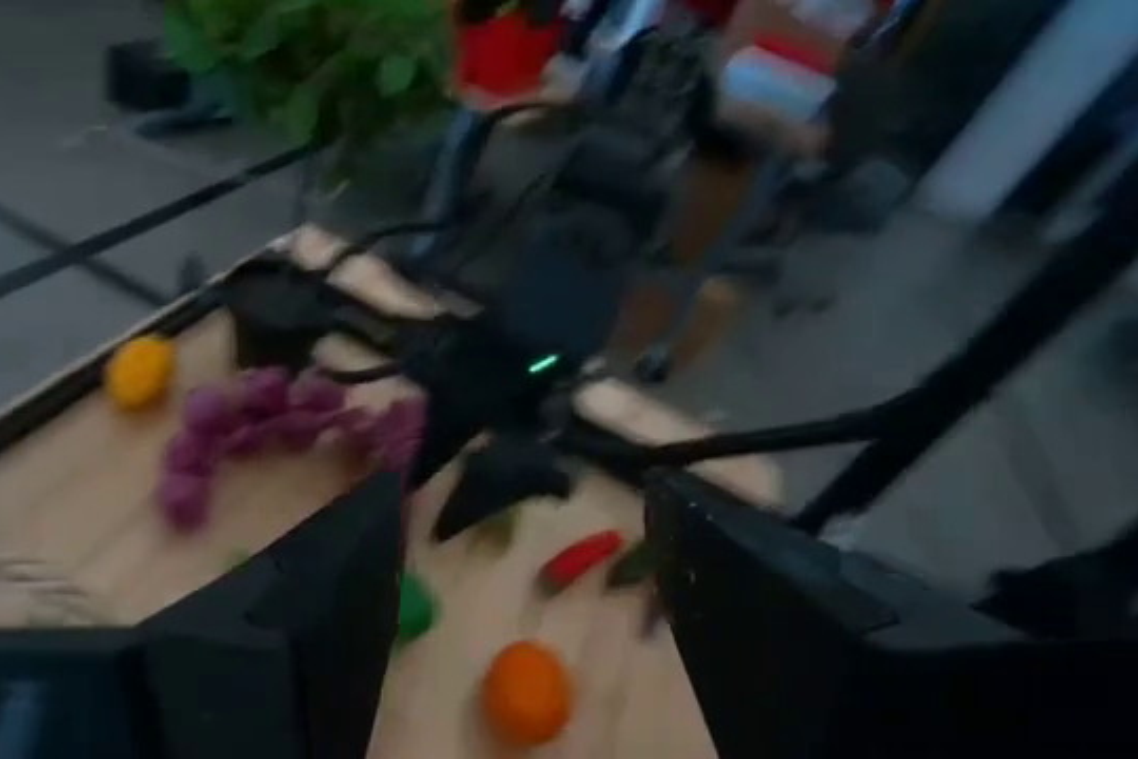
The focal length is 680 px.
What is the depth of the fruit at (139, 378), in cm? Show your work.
True size ≈ 6.9 cm
Opposite edges: (139, 338), (139, 407)
Size in the image = 407 − 338 = 69 px
Distance = focal length × true size / size in the image = 680 × 6.9 / 69 = 68.0 cm
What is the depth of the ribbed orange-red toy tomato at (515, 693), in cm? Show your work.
True size ≈ 6.6 cm
Opposite edges: (483, 693), (570, 693)
Size in the image = 570 − 483 = 87 px
Distance = focal length × true size / size in the image = 680 × 6.6 / 87 = 51.6 cm
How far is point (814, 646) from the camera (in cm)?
6.5
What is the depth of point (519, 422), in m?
0.43
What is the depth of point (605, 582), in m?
0.70
